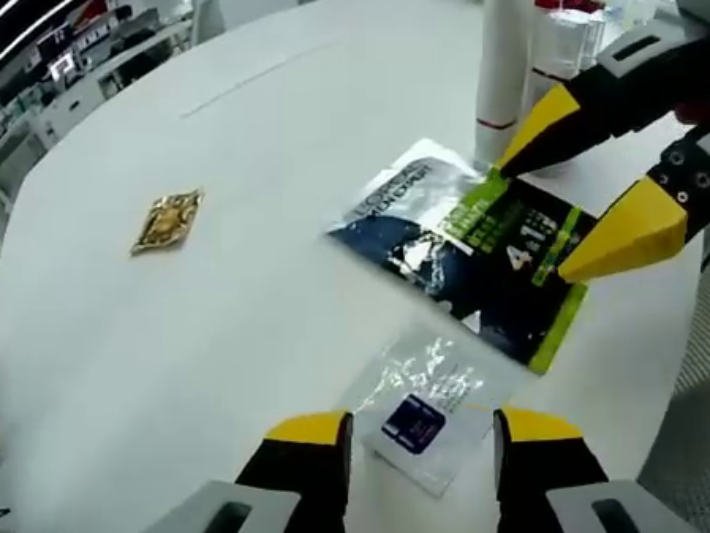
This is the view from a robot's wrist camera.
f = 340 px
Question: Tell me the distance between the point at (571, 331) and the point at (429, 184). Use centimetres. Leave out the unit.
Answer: 13

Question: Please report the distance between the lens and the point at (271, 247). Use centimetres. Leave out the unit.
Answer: 22

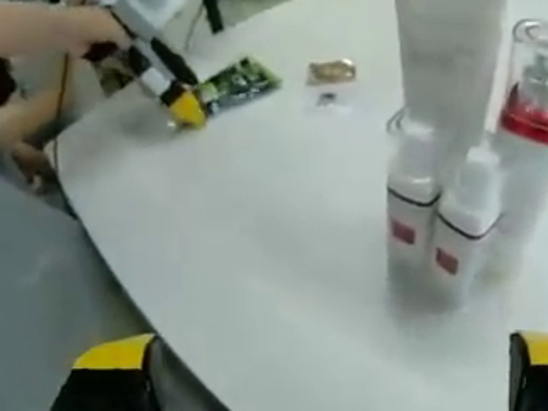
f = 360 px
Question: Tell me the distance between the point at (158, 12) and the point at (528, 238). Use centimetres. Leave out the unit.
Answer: 41

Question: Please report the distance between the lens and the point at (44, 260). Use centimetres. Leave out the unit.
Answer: 31

